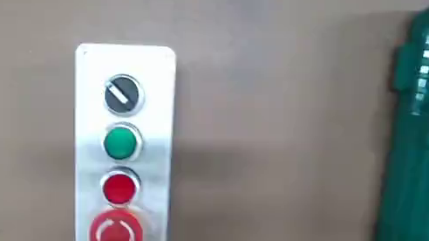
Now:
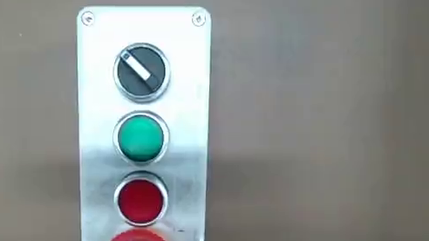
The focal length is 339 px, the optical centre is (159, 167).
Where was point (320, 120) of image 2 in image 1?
[267, 129]
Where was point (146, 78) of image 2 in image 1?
[124, 102]
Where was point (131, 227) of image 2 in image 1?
[111, 207]
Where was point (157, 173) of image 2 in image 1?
[133, 169]
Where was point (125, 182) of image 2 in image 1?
[109, 175]
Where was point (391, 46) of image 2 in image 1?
[324, 73]
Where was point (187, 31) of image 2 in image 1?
[157, 65]
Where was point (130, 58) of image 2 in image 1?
[113, 87]
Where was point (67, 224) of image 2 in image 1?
[64, 204]
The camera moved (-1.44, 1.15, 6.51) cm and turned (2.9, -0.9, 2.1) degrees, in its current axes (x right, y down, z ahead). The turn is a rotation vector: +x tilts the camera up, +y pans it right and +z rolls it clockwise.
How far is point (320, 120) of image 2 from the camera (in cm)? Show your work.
Same point in image 1: (267, 129)
Lens distortion: small
With the camera's turn undone = (267, 129) rotated by (-2.9, 0.9, -2.1) degrees = (271, 142)
Disparity in x = 271 - 320 = -49 px
Pixels from centre = 271 - 159 = 112 px
Depth = (focal length * move right - pixels from centre * move ahead) / disparity = (339 * (-1.44) - 112 * 6.51) / (-49) = (-488.16 - 729.12) / (-49) = -1217.28 / (-49) = 24.8 cm
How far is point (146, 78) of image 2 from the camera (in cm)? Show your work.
Same point in image 1: (124, 102)
Lens distortion: small
With the camera's turn undone = (124, 102) rotated by (-2.9, 0.9, -2.1) degrees = (128, 121)
Disparity in y = 121 - 78 = 43 px
Pixels from centre = 121 - 167 = -46 px
Depth = (focal length * move down - pixels from centre * move ahead) / disparity = (339 * 1.15 - (-46) * 6.51) / 43 = (389.85 - (-299.46)) / 43 = 689.31 / 43 = 16.0 cm
